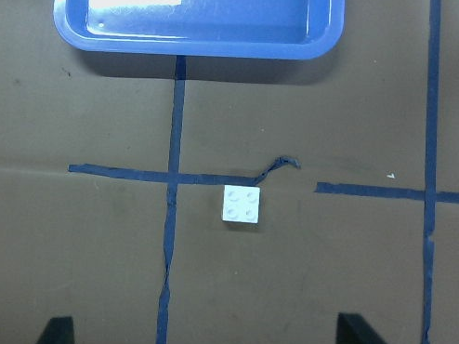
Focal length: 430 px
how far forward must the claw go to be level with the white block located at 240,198 approx. 0.232 meters
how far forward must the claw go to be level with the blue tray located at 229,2 approx. 0.286 meters
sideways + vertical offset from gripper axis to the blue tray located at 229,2 0.045 meters right, 0.192 meters up
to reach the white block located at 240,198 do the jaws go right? yes
